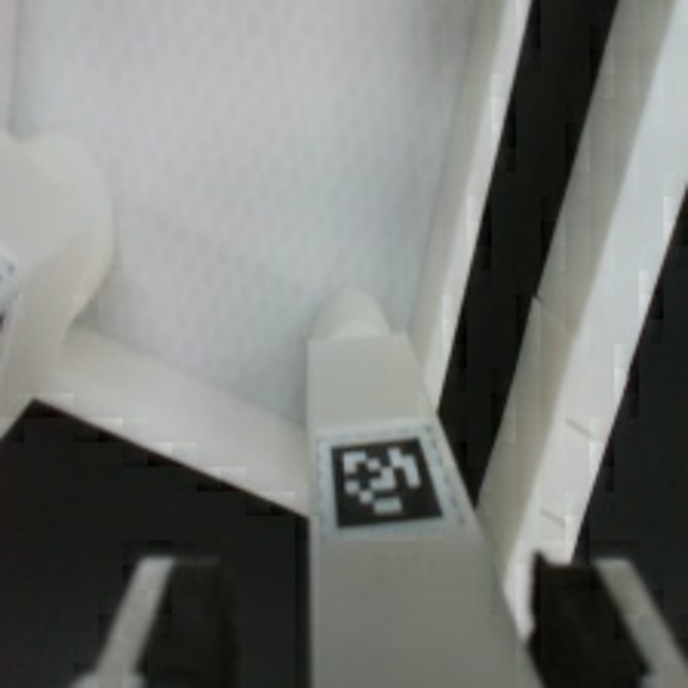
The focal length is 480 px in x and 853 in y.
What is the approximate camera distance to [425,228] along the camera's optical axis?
0.178 metres

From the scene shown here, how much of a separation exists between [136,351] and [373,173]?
9.3 cm

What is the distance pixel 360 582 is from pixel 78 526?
0.154m

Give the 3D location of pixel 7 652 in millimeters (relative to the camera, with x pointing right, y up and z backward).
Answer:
(-138, -72, -196)

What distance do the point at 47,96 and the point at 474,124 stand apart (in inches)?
5.47

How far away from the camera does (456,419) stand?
0.634ft

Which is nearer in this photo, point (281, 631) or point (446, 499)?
point (446, 499)

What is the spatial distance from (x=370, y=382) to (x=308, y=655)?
107 mm

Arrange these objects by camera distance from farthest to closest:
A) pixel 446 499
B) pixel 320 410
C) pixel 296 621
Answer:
pixel 296 621 > pixel 320 410 > pixel 446 499

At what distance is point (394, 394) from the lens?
0.403 feet

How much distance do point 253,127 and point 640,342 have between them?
0.516 feet

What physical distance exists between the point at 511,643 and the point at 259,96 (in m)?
0.130

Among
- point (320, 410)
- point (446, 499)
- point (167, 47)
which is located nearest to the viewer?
point (446, 499)

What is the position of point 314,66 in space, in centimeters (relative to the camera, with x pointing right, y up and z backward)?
(-1.2, 5.2, -16.5)

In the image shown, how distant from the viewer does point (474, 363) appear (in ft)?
0.622

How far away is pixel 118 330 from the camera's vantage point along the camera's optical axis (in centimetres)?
17.5

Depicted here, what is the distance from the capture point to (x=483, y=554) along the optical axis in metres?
0.083

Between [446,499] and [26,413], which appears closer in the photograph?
[446,499]

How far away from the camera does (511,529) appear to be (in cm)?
17.7

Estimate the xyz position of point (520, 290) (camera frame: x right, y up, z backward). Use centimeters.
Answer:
(6.6, 1.0, -18.6)

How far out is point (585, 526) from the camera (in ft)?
0.680

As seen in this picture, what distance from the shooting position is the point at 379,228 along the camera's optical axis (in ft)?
0.579

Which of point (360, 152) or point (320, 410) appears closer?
point (320, 410)
